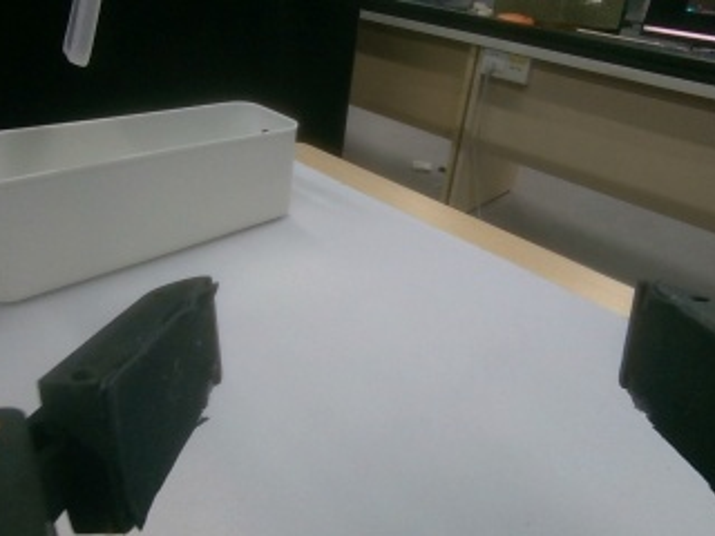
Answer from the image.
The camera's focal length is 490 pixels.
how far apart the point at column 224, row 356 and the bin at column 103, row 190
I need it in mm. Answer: 149 millimeters
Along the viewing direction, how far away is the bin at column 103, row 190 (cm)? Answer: 35.2 centimeters
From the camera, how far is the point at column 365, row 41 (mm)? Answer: 2016 millimeters
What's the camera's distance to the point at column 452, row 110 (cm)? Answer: 188.3 centimeters
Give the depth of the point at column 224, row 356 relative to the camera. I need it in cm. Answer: 32.5 centimeters
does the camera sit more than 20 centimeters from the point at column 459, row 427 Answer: yep
